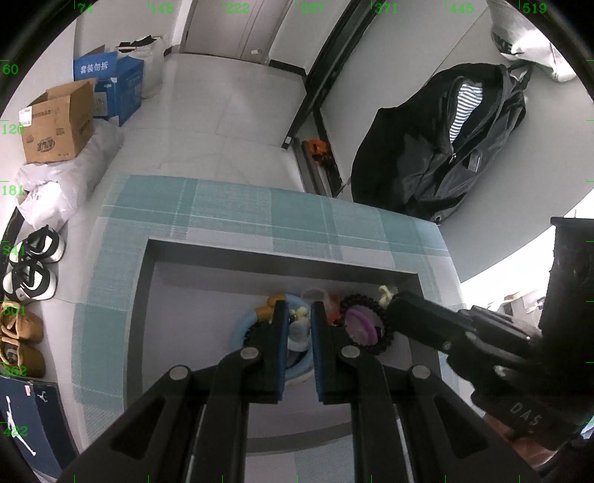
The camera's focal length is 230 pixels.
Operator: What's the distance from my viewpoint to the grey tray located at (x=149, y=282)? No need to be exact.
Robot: 10 cm
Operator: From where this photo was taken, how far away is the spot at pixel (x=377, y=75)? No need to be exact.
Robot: 71 cm
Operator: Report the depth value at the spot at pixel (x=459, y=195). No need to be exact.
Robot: 35 cm
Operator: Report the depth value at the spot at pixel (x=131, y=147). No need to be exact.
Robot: 66 cm
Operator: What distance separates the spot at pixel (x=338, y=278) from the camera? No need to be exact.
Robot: 15 cm
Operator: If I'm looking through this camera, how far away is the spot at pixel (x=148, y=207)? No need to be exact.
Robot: 16 cm
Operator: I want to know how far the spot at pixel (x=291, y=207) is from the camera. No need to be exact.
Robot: 23 cm
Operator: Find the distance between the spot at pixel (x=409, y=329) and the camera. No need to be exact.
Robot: 10 cm
